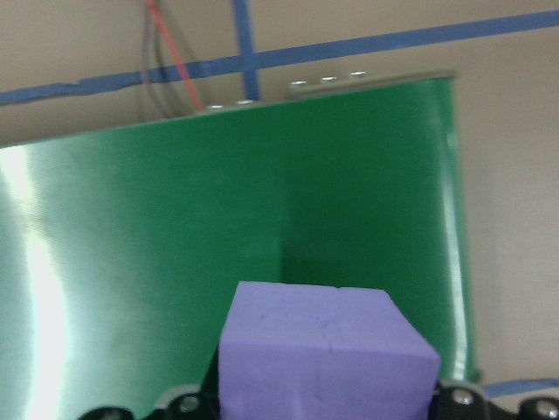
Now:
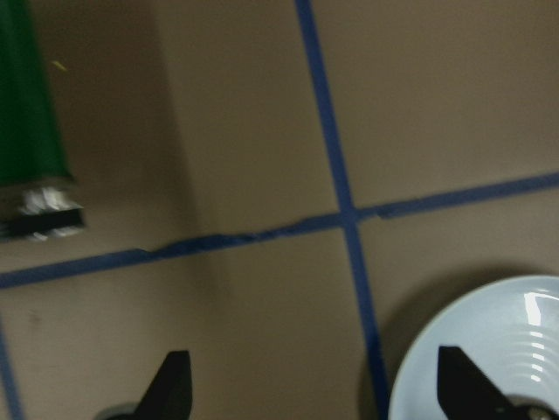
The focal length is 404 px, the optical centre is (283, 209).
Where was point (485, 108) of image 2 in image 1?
out of view
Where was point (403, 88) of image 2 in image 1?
out of view
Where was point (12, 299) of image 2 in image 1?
out of view
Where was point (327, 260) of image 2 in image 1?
out of view
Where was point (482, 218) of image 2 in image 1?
out of view
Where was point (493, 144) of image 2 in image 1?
out of view
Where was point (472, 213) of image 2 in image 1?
out of view
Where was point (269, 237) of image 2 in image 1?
out of view
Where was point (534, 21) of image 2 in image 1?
out of view
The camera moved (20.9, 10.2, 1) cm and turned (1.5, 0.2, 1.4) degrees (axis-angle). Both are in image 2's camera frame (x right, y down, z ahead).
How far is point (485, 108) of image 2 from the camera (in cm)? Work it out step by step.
Same point in image 1: out of view, so can't triangulate
Depth by eye ~ 27.3 cm
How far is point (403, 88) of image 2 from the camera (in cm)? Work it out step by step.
Same point in image 1: out of view, so can't triangulate
Depth by eye ~ 27.0 cm
